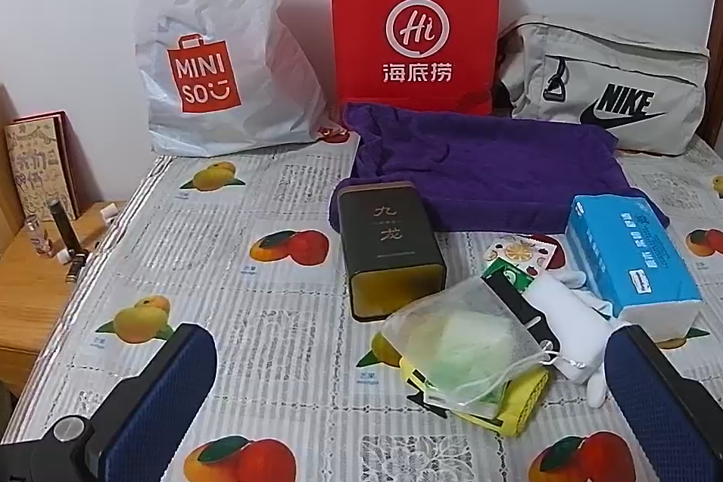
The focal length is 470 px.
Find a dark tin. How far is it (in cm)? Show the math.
Location: (394, 250)
Edge pixels: (343, 254), (436, 238)
Apparent size = sqrt((436 - 343)^2 + (254 - 238)^2) = 94 px
Actual size: about 7.9 cm
Distance = focal length * actual size / apparent size = 470 * 7.9 / 94 = 39.5 cm
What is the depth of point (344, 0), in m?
0.570
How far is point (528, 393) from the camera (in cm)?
30.7
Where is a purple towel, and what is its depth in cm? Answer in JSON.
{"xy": [488, 163], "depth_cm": 60.8}
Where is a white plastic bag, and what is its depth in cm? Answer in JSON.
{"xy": [216, 41], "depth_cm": 49.0}
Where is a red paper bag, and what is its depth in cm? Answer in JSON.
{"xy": [416, 26], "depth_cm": 59.6}
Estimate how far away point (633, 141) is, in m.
0.651
